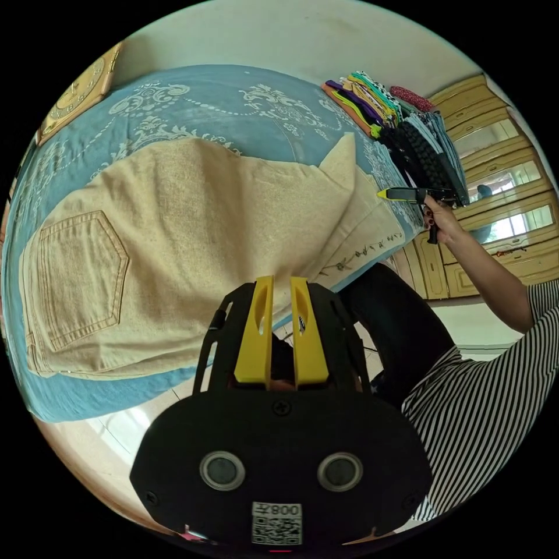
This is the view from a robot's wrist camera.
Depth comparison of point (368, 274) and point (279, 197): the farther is point (368, 274).
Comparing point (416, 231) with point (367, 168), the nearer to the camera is point (367, 168).
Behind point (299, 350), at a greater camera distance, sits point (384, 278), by 27.1 centimetres.
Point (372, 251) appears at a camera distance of 28.4 centimetres.
